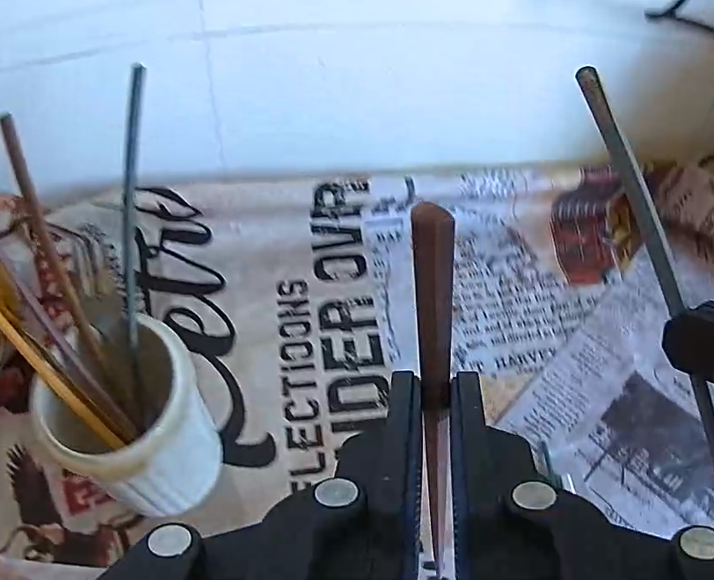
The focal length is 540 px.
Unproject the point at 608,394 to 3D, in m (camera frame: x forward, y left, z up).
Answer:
(0.342, -0.173, -0.075)

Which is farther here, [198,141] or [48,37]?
[198,141]

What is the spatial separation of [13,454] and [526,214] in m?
0.457

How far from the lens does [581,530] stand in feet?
0.223

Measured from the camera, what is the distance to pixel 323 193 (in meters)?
0.390

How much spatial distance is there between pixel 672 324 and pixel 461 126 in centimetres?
29.7

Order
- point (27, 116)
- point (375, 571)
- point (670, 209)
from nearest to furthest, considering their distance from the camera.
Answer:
point (375, 571) < point (27, 116) < point (670, 209)

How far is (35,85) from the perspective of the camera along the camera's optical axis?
0.320 metres

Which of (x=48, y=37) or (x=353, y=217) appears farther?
(x=353, y=217)

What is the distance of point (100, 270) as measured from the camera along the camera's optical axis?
412mm

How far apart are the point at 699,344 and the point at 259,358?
28.9 centimetres

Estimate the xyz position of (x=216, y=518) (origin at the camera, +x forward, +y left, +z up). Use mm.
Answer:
(293, 86, -135)

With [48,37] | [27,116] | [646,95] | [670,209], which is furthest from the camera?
[670,209]

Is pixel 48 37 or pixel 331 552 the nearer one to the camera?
pixel 331 552

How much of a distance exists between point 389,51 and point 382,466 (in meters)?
0.323

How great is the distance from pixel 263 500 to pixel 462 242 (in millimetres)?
256

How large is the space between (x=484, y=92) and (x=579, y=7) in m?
0.098

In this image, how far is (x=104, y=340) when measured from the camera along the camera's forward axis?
10.62 inches

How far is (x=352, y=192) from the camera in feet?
1.291

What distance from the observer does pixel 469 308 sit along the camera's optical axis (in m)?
0.392

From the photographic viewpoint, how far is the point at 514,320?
0.386m

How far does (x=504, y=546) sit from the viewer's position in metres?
0.071

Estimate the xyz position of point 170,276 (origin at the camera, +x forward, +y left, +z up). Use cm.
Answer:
(41.2, 14.9, 0.9)
